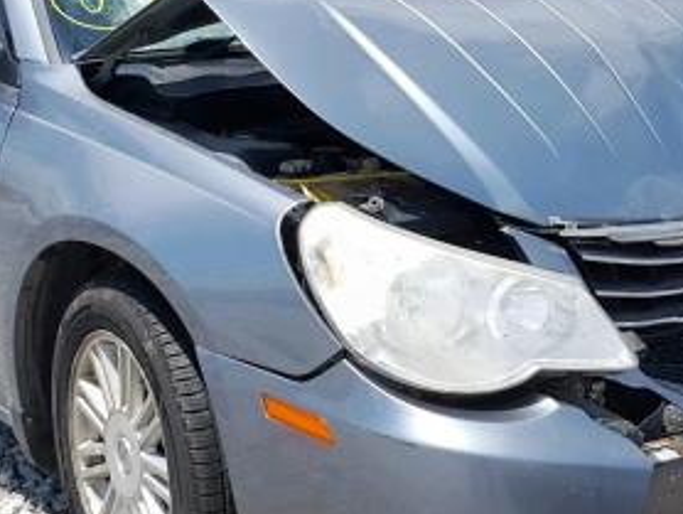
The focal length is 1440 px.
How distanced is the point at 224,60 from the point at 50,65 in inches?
17.4

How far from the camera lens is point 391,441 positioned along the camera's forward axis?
2418 mm

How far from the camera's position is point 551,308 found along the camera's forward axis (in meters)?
2.51

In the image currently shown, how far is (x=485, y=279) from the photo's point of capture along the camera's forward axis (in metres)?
2.50

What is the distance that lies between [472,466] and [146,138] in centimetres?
101

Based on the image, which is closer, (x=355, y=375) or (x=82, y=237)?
(x=355, y=375)

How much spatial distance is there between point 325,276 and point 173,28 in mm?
924

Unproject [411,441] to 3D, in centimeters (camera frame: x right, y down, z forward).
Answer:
(12, 31, 241)

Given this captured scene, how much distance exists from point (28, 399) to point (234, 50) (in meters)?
0.98

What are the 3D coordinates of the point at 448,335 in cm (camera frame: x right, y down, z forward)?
(18, 13, 245)

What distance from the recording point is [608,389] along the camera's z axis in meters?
2.61

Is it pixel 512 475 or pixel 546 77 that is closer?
pixel 512 475

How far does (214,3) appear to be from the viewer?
2882 millimetres

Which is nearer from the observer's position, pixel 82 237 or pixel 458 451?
pixel 458 451

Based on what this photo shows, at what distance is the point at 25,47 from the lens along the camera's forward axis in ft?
11.0

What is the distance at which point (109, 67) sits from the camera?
3.23m

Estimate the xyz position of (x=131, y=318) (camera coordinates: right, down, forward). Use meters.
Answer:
(-0.42, 0.12, 2.84)

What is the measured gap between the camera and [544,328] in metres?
2.50

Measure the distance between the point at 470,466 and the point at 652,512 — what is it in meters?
0.33

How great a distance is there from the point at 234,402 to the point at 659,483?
77 centimetres

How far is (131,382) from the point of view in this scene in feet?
9.69
